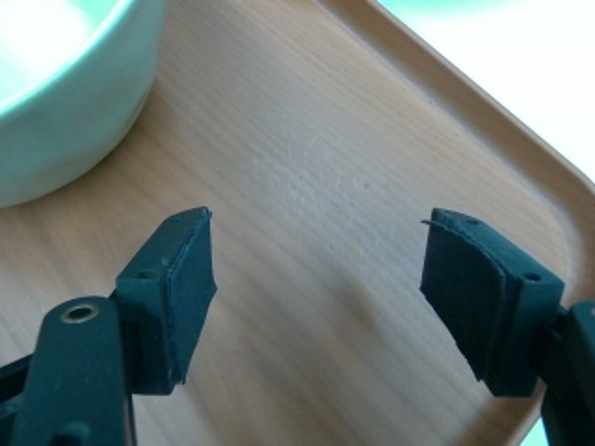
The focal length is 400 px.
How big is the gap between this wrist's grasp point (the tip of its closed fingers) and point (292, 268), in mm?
18

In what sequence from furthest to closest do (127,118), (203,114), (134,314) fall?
(203,114), (127,118), (134,314)

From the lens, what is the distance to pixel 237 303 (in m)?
0.124

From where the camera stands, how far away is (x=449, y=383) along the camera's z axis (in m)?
0.123

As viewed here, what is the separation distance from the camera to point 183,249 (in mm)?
80

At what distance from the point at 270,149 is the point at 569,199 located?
103 millimetres

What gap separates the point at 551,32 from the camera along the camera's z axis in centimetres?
16.8

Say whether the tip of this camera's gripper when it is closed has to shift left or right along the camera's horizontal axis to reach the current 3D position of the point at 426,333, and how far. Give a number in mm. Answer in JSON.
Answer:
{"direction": "right", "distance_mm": 35}

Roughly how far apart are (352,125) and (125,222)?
0.085 meters

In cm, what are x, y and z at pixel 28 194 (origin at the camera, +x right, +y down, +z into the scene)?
(-7.6, -0.8, 11.0)

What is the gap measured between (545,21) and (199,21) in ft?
0.461

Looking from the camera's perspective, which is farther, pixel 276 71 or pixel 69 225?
pixel 276 71

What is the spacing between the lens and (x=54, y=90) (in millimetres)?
78

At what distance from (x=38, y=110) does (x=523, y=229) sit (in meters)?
0.145

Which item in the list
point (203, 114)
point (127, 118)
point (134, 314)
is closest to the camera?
point (134, 314)

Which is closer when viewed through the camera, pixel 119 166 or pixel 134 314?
pixel 134 314

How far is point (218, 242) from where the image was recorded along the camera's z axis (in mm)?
129

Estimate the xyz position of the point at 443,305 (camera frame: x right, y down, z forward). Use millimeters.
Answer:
(34, 20, 96)

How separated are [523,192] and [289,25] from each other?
0.106m

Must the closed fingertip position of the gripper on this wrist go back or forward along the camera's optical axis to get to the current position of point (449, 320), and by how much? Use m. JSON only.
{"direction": "back", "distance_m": 0.019}

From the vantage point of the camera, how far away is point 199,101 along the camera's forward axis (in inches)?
5.62

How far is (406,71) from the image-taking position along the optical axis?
0.503 ft

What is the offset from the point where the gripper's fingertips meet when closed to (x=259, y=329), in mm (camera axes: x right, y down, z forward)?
(-17, 24, 10)

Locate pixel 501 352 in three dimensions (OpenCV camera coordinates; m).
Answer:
(0.038, 0.024, 0.077)

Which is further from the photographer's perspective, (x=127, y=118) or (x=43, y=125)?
(x=127, y=118)

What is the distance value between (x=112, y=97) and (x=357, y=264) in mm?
86

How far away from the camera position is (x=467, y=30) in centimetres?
16.3
